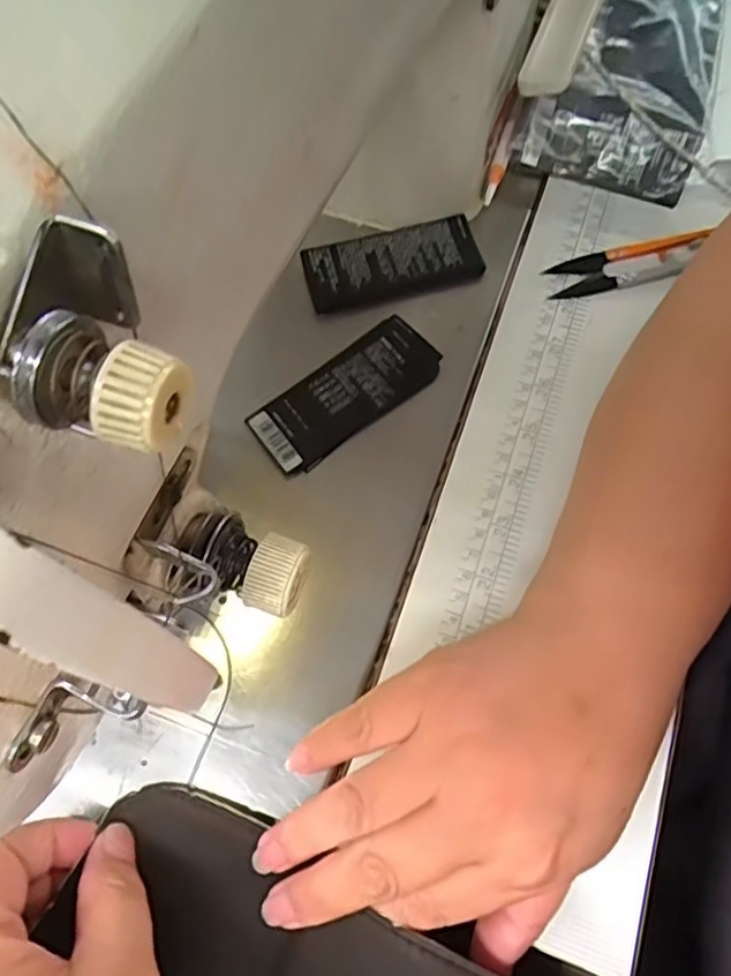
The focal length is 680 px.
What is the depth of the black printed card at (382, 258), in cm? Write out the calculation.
Opposite edges: (307, 285), (477, 245)
Actual size ~ 9.1 cm
Apparent size = sqrt((477 - 307)**2 + (285 - 245)**2) = 175 px
Depth = focal length * actual size / apparent size = 680 * 9.1 / 175 = 35.4 cm
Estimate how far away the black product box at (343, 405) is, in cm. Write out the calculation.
Opposite edges: (267, 453), (426, 340)
Actual size ~ 9.5 cm
Apparent size = sqrt((426 - 267)**2 + (453 - 340)**2) = 195 px
Depth = focal length * actual size / apparent size = 680 * 9.5 / 195 = 33.1 cm
